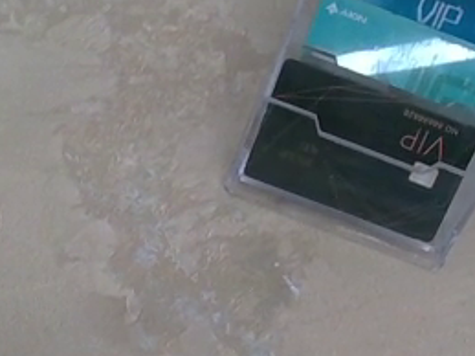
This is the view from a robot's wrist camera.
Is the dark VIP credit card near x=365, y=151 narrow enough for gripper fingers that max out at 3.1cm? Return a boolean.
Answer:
False
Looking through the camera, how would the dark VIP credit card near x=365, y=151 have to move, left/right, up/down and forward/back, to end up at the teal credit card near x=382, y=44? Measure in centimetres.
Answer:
1.1 to the right, then 5.0 up, then 1.4 forward
